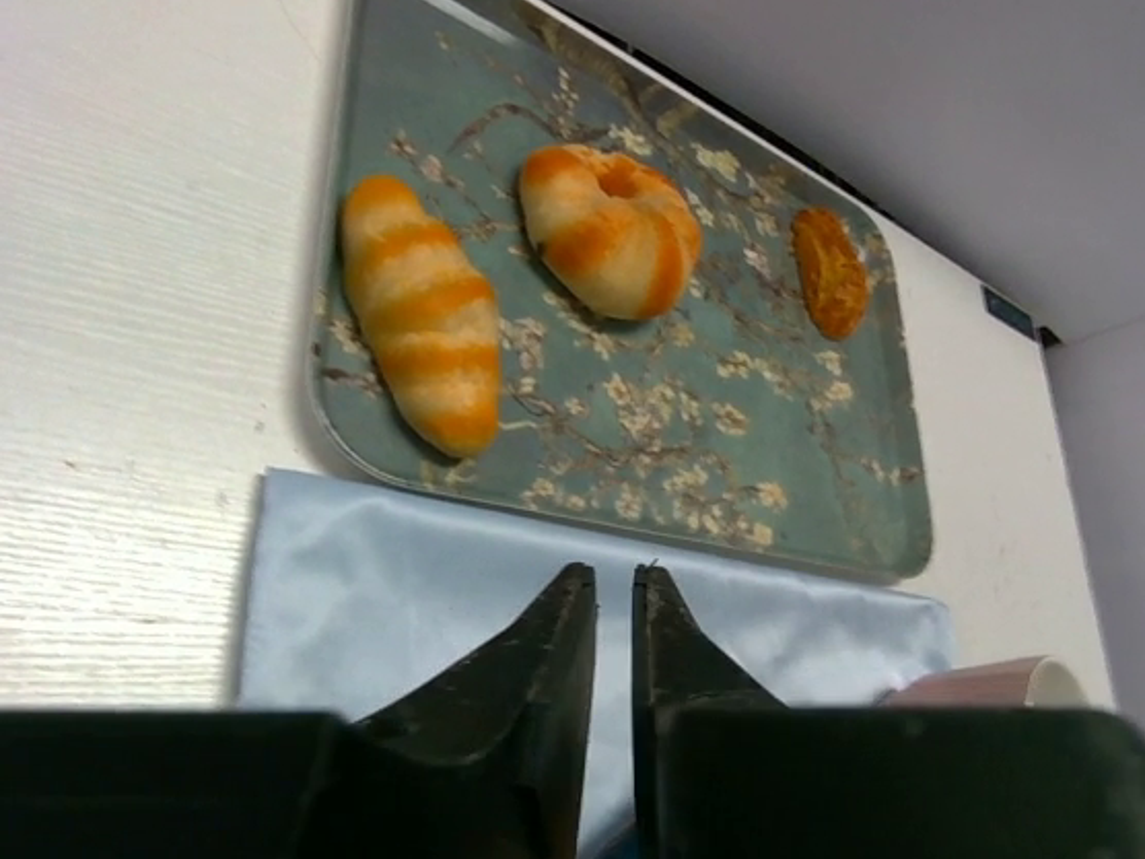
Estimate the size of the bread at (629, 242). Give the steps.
Actual size ≈ 9.9 cm
Edge pixels: (520, 188), (690, 273)
Size in the image = √((690 - 520)² + (273 - 188)²) = 190 px
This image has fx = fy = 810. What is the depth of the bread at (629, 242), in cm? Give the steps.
Depth = focal length × actual size / size in the image = 810 × 9.9 / 190 = 42.2 cm
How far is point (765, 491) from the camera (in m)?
0.504
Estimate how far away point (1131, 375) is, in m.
0.851
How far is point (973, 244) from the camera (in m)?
0.771
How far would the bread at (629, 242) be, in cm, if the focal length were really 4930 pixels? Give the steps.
Depth = focal length × actual size / size in the image = 4930 × 9.9 / 190 = 256.9 cm
